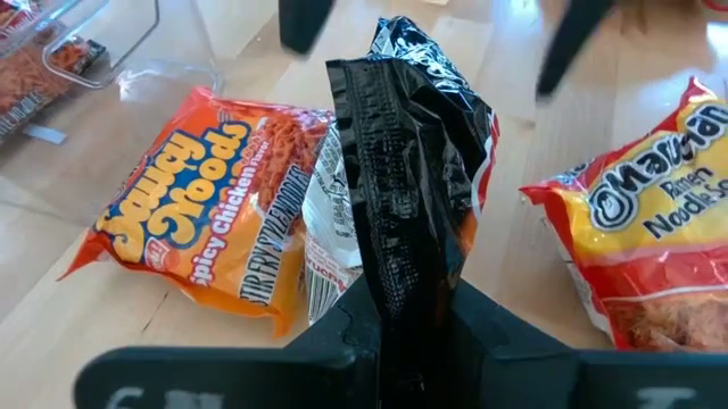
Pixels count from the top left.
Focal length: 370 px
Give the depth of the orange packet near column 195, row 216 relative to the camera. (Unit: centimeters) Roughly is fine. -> 17 centimetres
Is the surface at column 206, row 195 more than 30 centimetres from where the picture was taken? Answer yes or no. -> No
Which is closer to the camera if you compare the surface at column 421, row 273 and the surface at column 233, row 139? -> The surface at column 421, row 273
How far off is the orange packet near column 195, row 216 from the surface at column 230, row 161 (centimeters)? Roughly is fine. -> 3 centimetres
